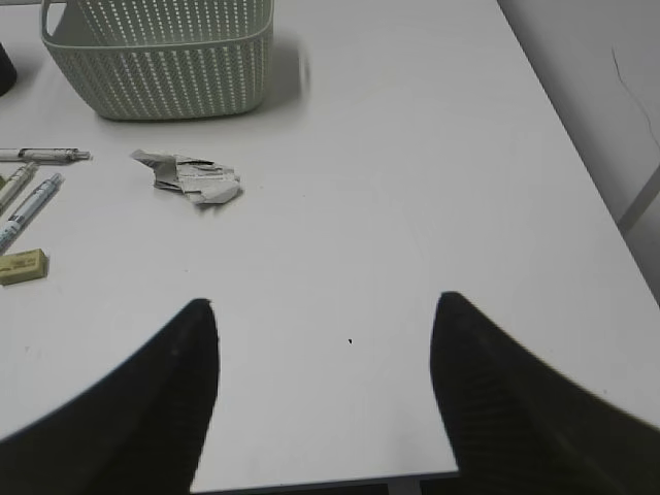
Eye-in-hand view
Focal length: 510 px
Input: Because of the basket at (140, 59), which side of the frame is the safe lane, left or right?
Output: Right
Input: If I poke the basket at (140, 59) on its left side, will it slide toward the centre of the photo?
Output: Yes
